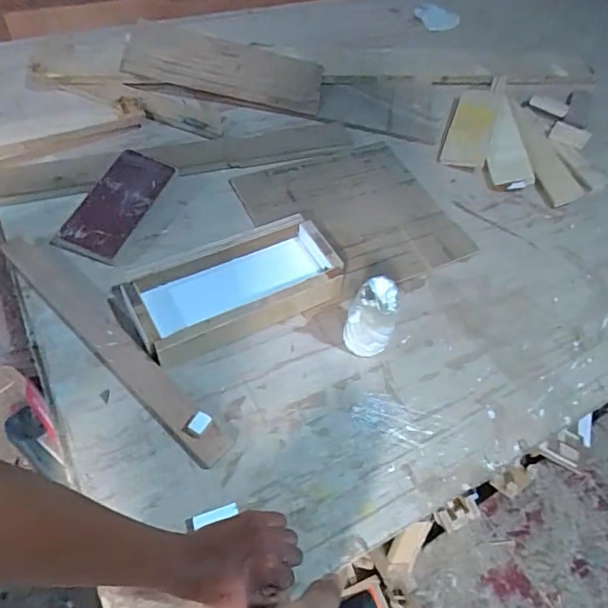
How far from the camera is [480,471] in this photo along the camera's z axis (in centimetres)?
59.9

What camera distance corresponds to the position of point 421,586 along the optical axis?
1039 millimetres

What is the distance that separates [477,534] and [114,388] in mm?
889

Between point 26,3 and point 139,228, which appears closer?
point 139,228

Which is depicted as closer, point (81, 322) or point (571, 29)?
point (81, 322)

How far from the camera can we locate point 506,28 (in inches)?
34.61

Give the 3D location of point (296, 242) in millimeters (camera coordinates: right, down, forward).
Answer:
(-11, -92, 743)

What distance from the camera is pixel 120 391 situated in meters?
0.610

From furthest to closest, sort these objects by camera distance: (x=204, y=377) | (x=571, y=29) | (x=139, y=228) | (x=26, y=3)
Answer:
(x=26, y=3) > (x=571, y=29) > (x=139, y=228) > (x=204, y=377)

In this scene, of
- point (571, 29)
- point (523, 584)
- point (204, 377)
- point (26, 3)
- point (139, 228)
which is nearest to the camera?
point (204, 377)

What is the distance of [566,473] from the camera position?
1.188 metres

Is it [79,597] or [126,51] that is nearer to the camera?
[126,51]

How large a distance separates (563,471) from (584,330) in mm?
622

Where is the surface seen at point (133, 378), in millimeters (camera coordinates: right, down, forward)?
(-210, 92, 617)

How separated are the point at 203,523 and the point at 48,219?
0.500 m

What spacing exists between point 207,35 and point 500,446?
2.895ft

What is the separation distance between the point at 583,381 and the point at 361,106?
58.6cm

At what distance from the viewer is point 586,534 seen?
1.113 meters

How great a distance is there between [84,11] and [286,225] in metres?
0.984

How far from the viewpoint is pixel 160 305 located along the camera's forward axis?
69.8 centimetres

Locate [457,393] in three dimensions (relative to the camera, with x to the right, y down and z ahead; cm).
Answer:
(20.4, 11.9, 65.5)

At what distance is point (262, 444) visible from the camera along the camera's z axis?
59.9 centimetres

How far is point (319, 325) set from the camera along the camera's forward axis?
2.296 ft
